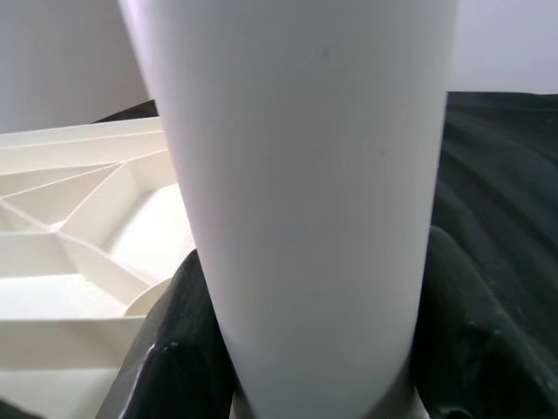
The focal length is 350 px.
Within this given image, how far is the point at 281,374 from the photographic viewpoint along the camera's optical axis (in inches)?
2.31

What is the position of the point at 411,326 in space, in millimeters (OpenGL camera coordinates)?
(23, -21, -61)

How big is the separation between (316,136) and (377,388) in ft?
0.145

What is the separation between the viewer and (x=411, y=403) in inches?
2.60

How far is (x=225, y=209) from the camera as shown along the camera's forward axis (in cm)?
5.3

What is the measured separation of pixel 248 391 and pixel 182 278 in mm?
24

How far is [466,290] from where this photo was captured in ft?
0.191

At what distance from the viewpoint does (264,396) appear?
0.062 metres

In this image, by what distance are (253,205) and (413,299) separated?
3.2 centimetres

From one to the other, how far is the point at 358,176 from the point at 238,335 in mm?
33

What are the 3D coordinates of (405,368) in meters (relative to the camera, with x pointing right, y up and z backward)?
(0.023, -0.029, -0.063)

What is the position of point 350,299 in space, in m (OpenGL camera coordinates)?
(0.011, -0.014, -0.054)

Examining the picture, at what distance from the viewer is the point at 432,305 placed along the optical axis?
0.060m

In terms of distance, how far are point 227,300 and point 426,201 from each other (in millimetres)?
36

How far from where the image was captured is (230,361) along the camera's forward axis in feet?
0.209

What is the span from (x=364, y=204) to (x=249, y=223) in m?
0.017

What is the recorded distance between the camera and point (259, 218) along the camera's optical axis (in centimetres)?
5.2

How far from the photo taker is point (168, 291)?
0.217 ft
